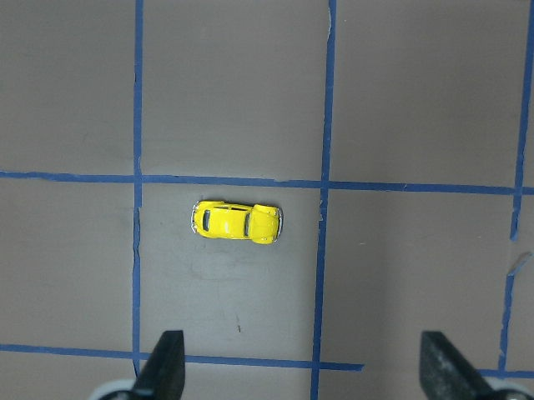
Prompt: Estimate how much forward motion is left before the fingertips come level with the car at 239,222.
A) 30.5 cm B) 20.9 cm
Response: A) 30.5 cm

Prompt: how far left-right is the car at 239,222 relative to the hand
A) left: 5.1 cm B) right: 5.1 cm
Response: A) left: 5.1 cm

